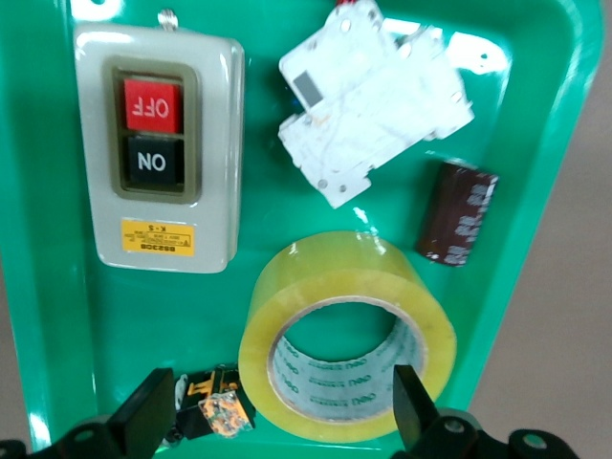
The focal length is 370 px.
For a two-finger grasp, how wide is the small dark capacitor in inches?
1.0
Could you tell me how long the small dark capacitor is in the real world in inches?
2.0
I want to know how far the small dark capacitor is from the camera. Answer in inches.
7.2
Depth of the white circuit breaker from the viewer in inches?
6.2
